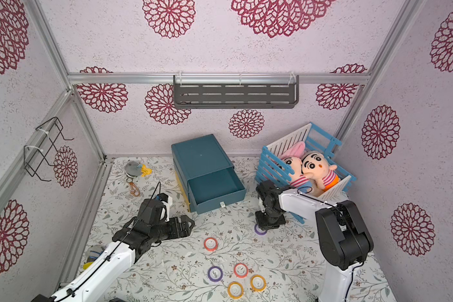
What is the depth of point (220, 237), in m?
0.956
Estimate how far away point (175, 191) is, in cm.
110.3
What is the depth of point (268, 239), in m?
0.951
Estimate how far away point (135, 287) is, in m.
0.836
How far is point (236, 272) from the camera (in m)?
0.866
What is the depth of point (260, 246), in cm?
93.0
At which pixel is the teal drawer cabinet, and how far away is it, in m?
(207, 177), 0.864 m
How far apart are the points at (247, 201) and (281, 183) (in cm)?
17.1
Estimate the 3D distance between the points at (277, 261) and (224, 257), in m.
0.200
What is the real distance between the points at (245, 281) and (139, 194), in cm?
58.2
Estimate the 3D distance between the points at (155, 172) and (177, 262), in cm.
46.9
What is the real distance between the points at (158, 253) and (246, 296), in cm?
35.2
